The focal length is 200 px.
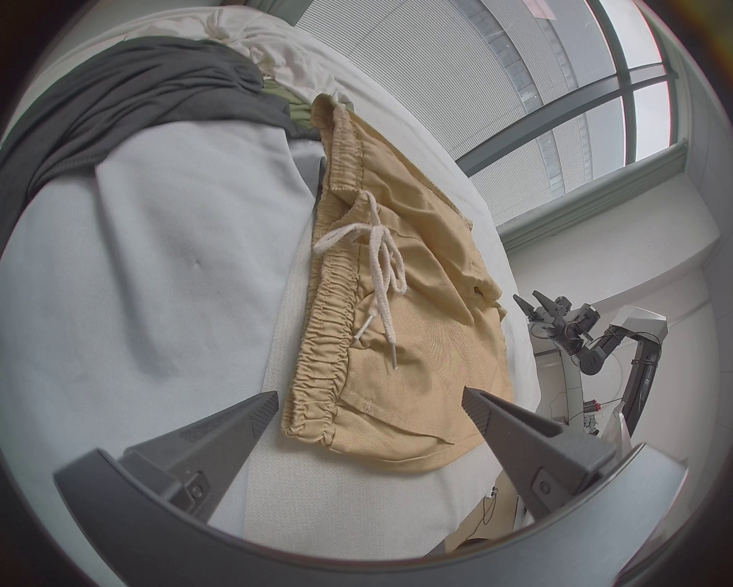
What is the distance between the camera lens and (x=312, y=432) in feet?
0.293

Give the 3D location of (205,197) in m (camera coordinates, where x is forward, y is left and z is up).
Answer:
(0.081, 0.086, 0.052)

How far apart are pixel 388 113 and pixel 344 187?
20.00 inches

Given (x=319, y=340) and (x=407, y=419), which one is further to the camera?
(x=407, y=419)

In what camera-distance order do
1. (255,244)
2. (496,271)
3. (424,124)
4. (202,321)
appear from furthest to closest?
(424,124), (496,271), (255,244), (202,321)

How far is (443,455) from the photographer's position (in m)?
0.146

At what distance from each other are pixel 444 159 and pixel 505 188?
0.982m

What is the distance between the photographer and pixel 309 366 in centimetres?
10.3

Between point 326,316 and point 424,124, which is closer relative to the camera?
point 326,316

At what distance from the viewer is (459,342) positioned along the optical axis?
25.2 cm

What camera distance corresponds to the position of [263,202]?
11.3cm

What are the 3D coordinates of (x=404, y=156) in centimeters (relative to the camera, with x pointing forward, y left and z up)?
(28.3, -6.3, 22.7)

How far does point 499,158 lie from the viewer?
1.037 meters

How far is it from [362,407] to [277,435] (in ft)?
0.174

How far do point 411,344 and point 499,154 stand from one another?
5.006ft

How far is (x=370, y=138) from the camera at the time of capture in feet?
0.557

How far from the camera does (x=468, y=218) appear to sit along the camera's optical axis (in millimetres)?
548

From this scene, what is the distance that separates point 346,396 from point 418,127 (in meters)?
0.985

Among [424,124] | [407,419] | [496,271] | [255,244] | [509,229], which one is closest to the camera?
[255,244]

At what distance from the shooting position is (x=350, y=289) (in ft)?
0.458

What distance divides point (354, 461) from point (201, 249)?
0.155 m

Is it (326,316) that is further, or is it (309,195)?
(309,195)

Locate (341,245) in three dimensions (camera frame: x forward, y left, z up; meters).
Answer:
(0.146, 0.018, 0.036)
